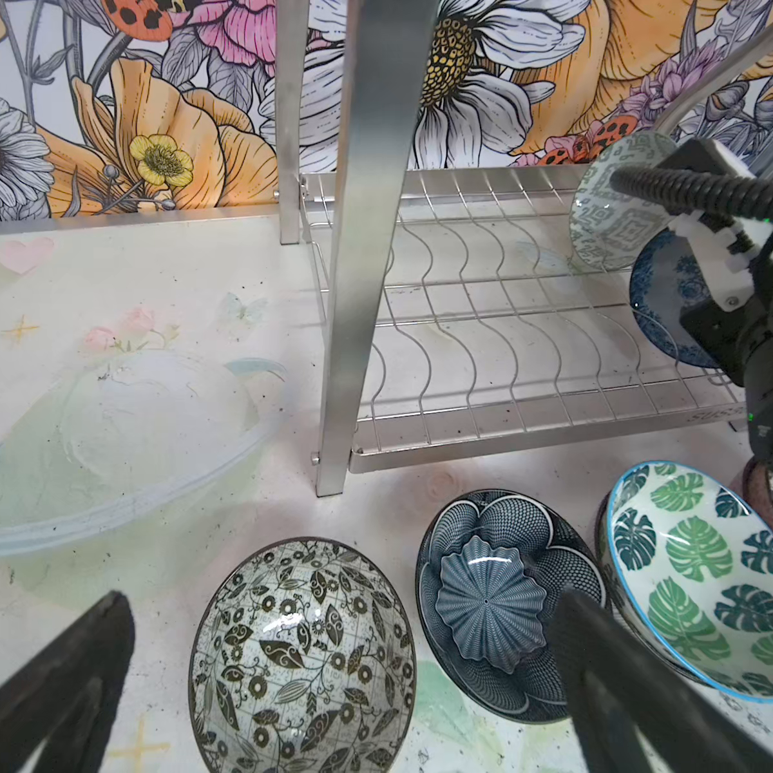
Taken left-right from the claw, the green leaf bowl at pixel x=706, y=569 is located 24.7 centimetres right.
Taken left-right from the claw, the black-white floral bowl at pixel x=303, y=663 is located 2.4 centimetres left.
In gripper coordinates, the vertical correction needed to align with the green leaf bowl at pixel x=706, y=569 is 15.5 centimetres down.
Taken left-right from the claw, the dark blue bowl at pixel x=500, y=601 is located 10.6 centimetres right.
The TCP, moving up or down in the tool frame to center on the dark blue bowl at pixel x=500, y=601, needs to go 17.2 centimetres down.
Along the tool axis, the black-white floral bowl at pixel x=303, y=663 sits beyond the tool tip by 10.5 centimetres.
